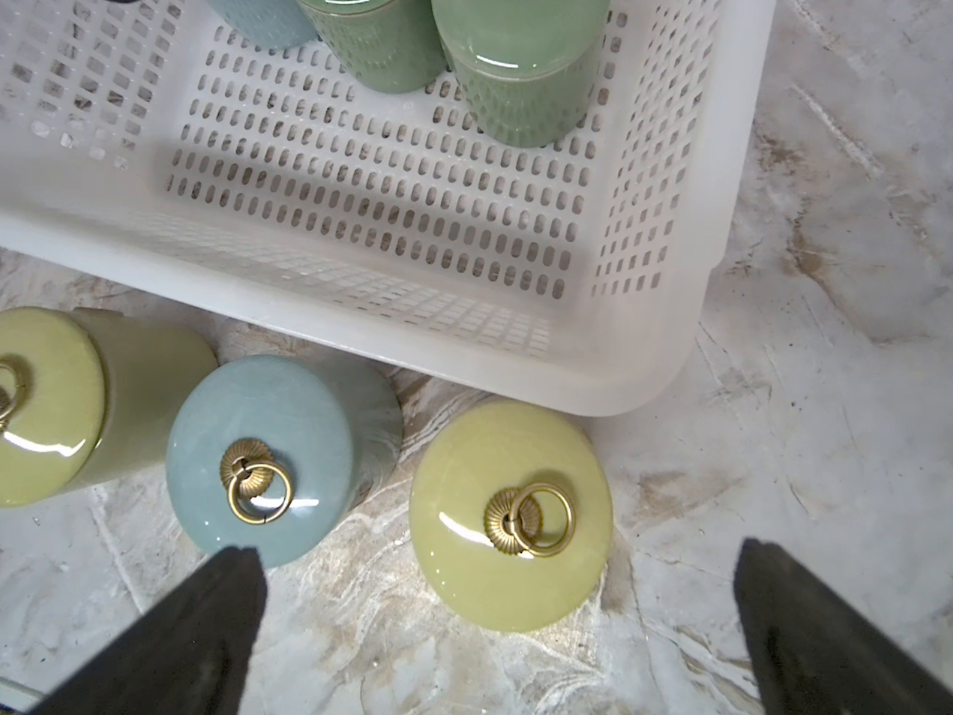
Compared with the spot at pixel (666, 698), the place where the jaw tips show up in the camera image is higher.
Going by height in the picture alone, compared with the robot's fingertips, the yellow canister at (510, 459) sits higher.
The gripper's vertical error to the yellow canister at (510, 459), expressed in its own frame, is 5cm down.
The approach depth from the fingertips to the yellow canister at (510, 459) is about 8cm.
